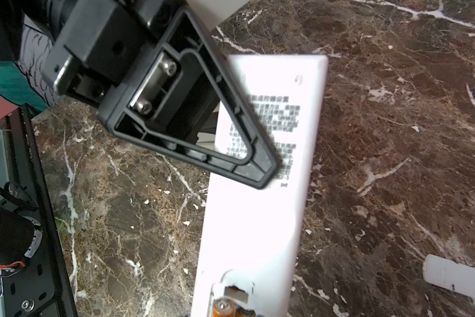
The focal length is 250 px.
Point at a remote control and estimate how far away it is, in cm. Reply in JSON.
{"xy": [253, 232], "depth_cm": 12.1}
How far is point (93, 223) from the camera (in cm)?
35.7
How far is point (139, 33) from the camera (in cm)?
11.2
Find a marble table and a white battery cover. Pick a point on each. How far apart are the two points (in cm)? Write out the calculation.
Marble table: at (446, 126), depth ≈ 29.3 cm
White battery cover: at (468, 281), depth ≈ 22.5 cm
Difference across the image ≈ 14.9 cm
Depth difference = 29.3 − 22.5 = 6.8 cm
Distance = √(difference across the image² + depth difference²) = √(14.9² + 6.8²) = 16.4 cm
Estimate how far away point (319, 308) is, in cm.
24.6
